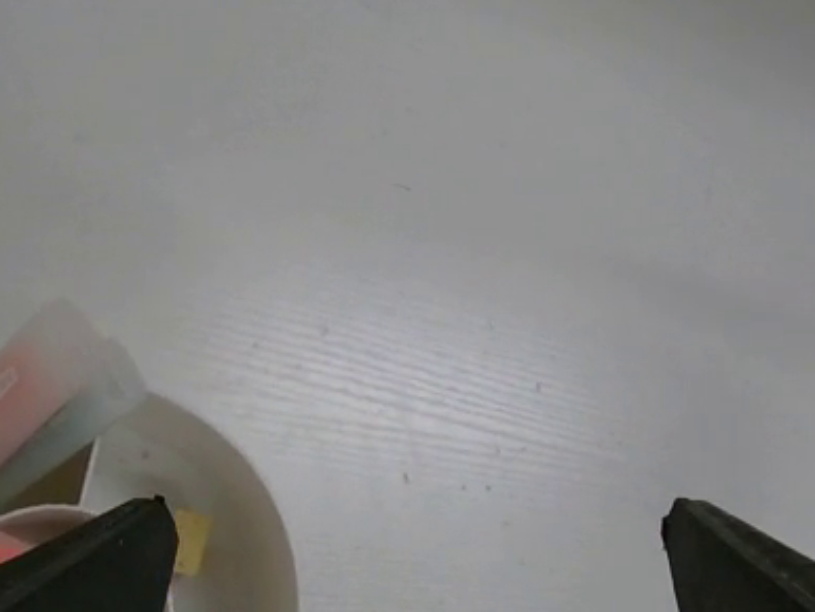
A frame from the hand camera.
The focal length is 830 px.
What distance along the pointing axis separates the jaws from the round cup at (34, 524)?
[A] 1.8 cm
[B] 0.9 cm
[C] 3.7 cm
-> [C]
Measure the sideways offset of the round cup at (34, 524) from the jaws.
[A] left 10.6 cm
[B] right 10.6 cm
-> [A]
